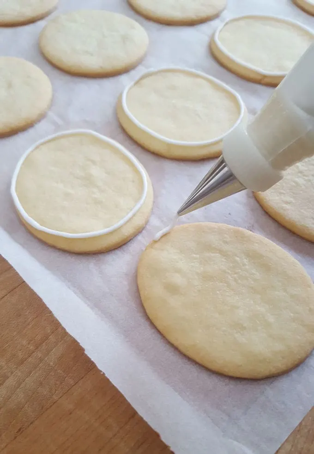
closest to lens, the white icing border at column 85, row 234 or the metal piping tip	The metal piping tip
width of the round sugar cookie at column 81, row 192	0.072 m
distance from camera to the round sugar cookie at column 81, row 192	0.316 m
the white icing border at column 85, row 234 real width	0.068 m
